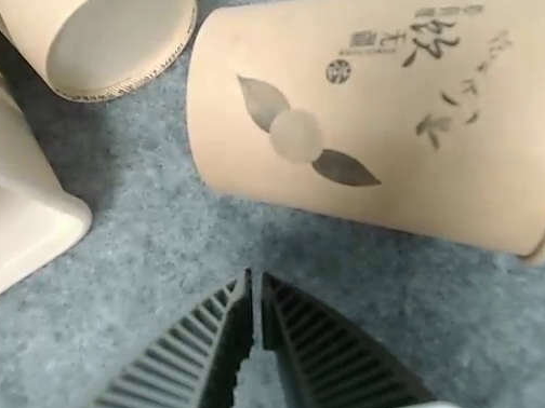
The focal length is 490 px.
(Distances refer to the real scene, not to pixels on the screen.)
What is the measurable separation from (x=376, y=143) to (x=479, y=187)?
0.93 inches

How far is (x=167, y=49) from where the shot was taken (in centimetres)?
17.3

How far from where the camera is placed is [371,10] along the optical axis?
112 mm

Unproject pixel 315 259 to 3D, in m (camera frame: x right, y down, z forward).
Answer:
(0.014, 0.018, 0.158)

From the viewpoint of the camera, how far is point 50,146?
0.583ft

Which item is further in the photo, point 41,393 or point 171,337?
point 41,393

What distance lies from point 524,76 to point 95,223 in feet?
0.446

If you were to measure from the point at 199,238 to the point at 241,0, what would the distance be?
0.300 feet

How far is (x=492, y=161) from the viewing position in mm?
100

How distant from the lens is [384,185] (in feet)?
0.370

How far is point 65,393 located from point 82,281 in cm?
3.5

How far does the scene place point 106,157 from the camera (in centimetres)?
17.4

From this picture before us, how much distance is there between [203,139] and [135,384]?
0.195ft

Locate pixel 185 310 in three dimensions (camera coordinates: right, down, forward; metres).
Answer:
(-0.028, 0.034, 0.159)

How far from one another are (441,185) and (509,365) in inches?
2.87

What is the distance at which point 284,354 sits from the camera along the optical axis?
0.102m

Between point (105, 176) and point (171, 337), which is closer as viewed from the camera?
point (171, 337)

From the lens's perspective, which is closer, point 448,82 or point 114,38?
point 448,82

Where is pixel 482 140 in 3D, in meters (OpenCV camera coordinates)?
(0.043, -0.013, 0.100)

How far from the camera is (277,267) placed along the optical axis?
0.159 m

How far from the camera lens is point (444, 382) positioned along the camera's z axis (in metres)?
0.147
